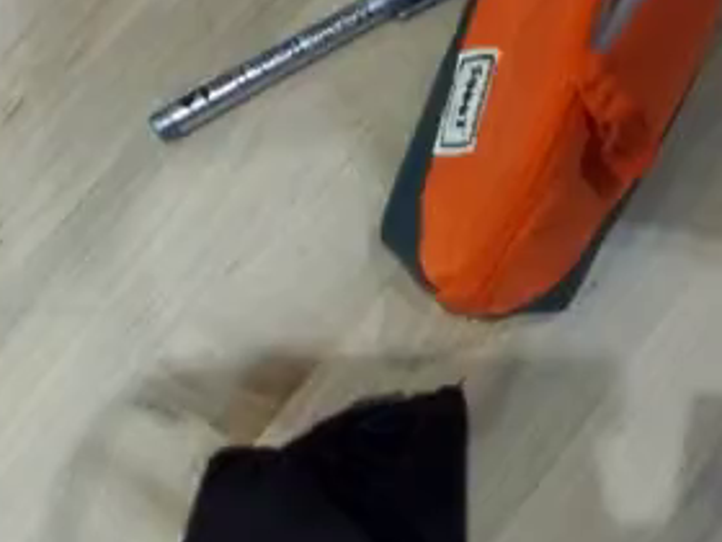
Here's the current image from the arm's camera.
Q1. Quick one: depth of the orange pouch at pixel (x=571, y=101)? No need to be exact.
A1. 269 mm

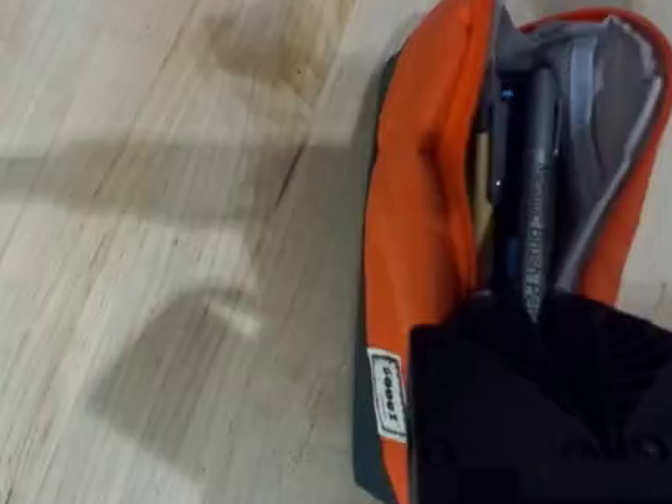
Q2. Quick one: depth of the open bag at pixel (x=419, y=208)? No need to be exact.
A2. 200 mm

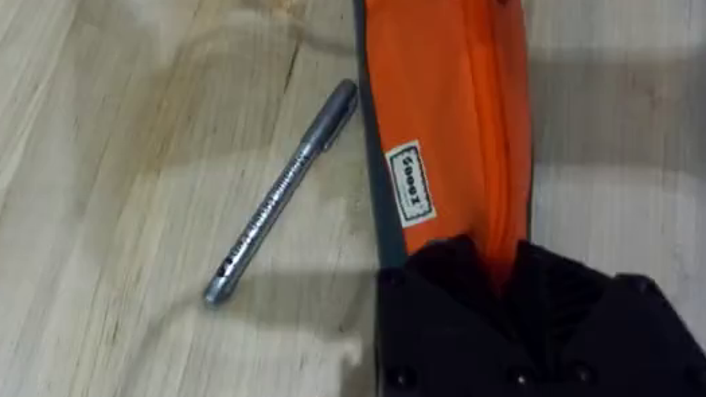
Q3. Quick one: depth of the silver pen at pixel (x=276, y=195)? No need to be exact.
A3. 265 mm

